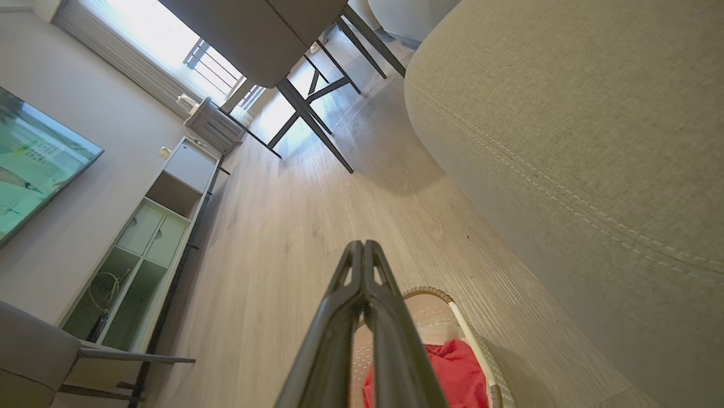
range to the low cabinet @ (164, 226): 6 feet
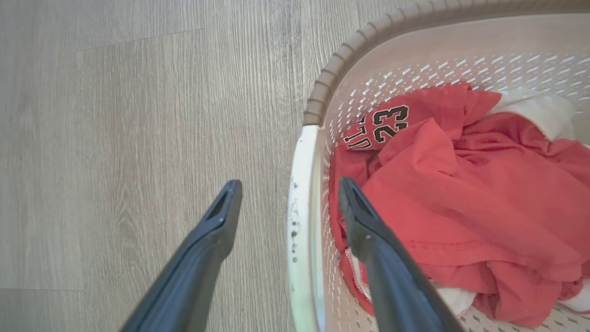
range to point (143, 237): 1 foot
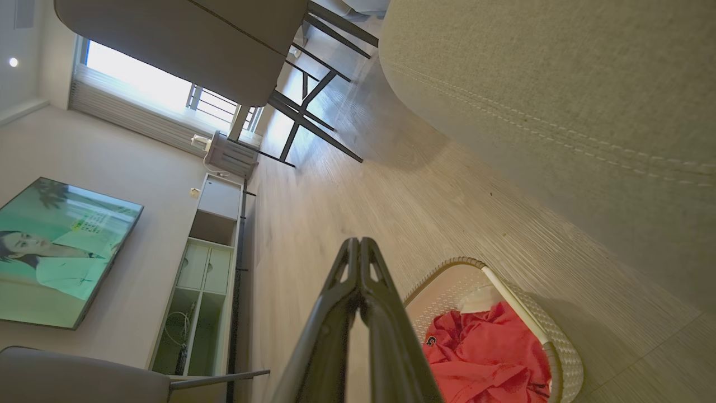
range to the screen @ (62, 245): 6 feet
